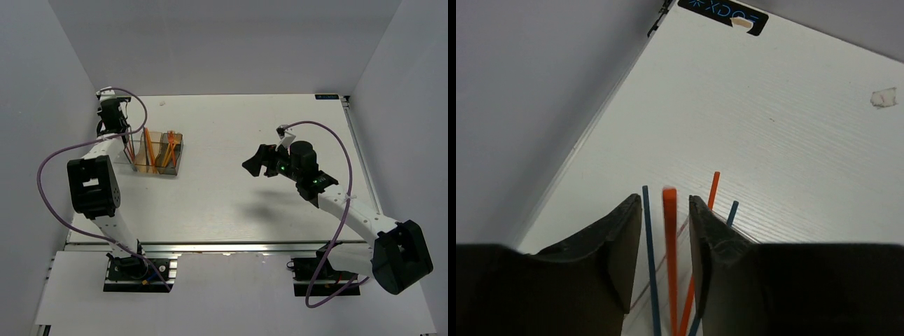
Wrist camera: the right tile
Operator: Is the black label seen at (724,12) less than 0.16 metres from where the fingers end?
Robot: no
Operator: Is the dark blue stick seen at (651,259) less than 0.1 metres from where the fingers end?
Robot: no
